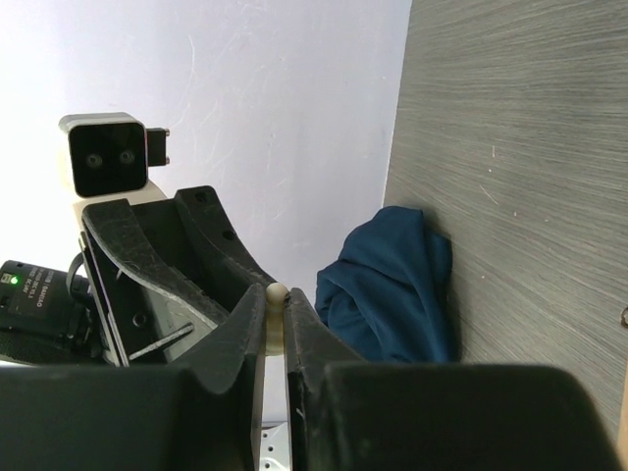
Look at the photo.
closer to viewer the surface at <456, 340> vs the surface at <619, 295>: The surface at <619, 295>.
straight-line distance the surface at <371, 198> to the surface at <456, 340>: 0.34 m.
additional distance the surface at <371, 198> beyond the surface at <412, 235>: 0.25 m.
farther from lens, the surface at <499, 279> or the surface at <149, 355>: The surface at <499, 279>.
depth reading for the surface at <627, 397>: 0.25 m.
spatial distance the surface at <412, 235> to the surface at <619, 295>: 0.23 m.
